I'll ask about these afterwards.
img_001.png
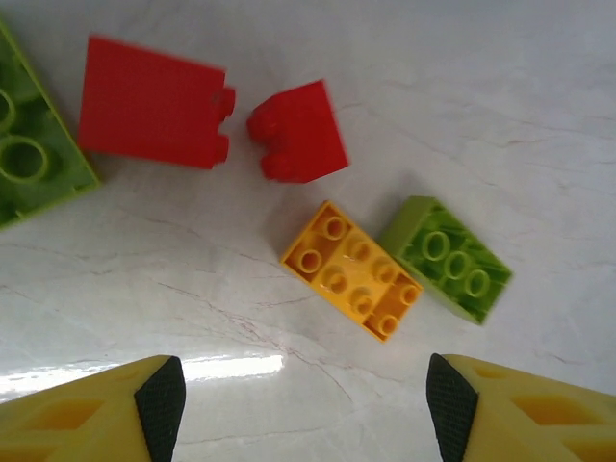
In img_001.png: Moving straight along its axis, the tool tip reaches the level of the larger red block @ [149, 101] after 49 millimetres.
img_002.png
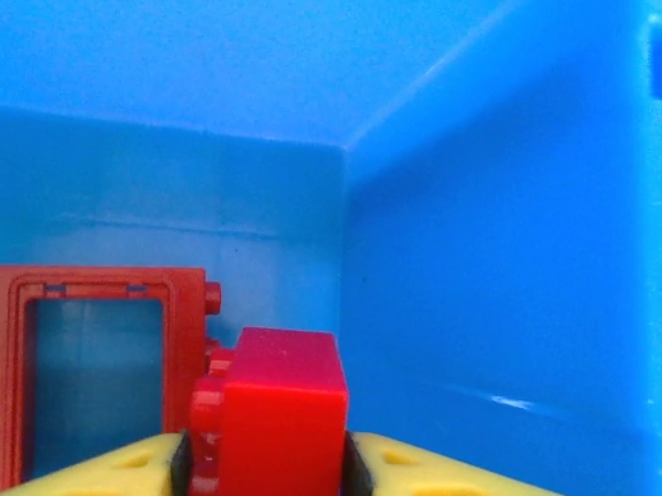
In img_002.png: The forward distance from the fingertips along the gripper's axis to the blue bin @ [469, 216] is 40 millimetres.
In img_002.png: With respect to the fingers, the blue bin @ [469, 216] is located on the right.
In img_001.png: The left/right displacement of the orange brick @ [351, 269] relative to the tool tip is 20 millimetres right.
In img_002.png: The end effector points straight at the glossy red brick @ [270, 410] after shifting 0 millimetres right and 21 millimetres up.
